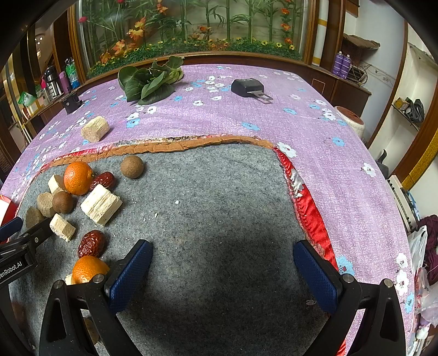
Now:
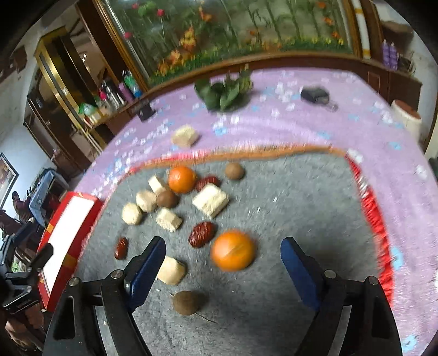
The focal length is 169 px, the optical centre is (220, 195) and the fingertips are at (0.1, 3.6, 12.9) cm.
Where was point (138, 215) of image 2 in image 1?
[39, 221]
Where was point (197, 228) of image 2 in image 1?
[84, 239]
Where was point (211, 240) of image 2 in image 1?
[102, 253]
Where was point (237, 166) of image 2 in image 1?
[135, 160]
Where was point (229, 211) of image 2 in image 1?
[122, 217]
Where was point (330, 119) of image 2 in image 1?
[261, 111]
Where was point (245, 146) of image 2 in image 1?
[153, 136]
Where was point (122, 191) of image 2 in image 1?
[32, 192]
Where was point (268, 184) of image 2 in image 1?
[171, 183]
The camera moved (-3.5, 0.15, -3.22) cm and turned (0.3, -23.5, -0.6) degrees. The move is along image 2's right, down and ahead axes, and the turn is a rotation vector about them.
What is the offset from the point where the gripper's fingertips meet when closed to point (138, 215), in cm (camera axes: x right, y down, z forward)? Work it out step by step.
In image 1: (39, 221)
Lens distortion: too large to triangulate
Depth: about 20.1 cm
Right of the camera: about -10.7 cm
Down from the camera: about 2.6 cm
From the fingertips = (right, down, depth) - fingertips = (-10.7, 2.6, 20.1) - (0.1, 3.6, 12.9) = (-10.8, -1.0, 7.2) cm
Would the fingertips close on that exact spot? no
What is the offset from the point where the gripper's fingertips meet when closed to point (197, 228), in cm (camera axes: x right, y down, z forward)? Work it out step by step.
In image 1: (84, 239)
Lens distortion: too large to triangulate
Depth: about 16.0 cm
Right of the camera = (x - centre x) * depth / focal length = (197 - 220) * 16.0 / 169 = -2.2 cm
Down from the camera = (y - centre y) * depth / focal length = (228 - 195) * 16.0 / 169 = 3.1 cm
From the fingertips = (right, down, depth) - fingertips = (-2.2, 3.1, 16.0) - (0.1, 3.6, 12.9) = (-2.3, -0.5, 3.1) cm
Would the fingertips close on that exact spot? no
